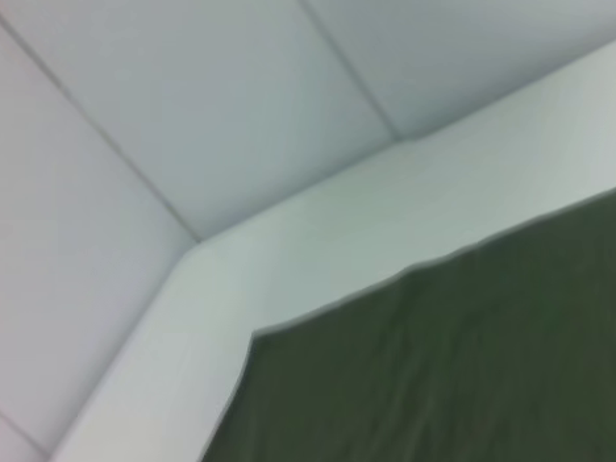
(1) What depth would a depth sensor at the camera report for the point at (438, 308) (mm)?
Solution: 625 millimetres
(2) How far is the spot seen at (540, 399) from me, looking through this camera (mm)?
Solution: 476 millimetres
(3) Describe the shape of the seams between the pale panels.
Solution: Roughly straight, slanting lines
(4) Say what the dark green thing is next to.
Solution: It is next to a plain white surface, which lies between it and the pale panels.
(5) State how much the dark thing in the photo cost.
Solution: The photo can't show its price, so I can't tell.
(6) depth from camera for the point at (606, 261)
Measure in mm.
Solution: 534 millimetres
